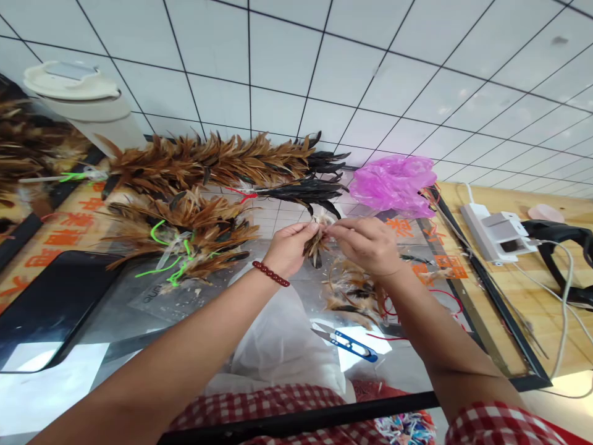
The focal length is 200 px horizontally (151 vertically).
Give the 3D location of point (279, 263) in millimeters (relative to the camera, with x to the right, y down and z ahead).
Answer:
(-23, 74, 264)

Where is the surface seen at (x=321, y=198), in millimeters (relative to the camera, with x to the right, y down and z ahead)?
(52, -64, 396)

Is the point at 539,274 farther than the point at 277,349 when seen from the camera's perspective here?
Yes

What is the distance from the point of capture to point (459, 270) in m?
0.39

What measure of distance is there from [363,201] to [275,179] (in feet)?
0.69

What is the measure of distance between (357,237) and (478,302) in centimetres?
35.6

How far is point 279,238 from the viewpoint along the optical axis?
292mm

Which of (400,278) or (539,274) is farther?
(539,274)

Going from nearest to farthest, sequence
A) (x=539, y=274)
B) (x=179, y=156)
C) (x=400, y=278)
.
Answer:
(x=400, y=278) < (x=179, y=156) < (x=539, y=274)

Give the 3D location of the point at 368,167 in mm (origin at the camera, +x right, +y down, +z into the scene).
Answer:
(172, -174, 456)

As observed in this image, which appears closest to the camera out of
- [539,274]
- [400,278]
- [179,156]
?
[400,278]

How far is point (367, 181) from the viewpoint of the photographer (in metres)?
0.41

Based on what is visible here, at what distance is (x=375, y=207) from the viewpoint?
439 millimetres

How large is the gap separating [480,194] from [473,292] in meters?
0.45

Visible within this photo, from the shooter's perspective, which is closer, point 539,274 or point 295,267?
point 295,267

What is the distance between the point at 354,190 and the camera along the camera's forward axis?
442mm

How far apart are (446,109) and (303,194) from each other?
0.37 meters

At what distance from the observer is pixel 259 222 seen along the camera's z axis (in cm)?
87.9

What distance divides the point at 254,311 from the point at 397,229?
0.36 meters

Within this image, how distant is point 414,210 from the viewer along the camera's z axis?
429 mm

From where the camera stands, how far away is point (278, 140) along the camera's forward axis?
43.3cm

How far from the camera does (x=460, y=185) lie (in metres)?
0.60

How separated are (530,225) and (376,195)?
43.7cm
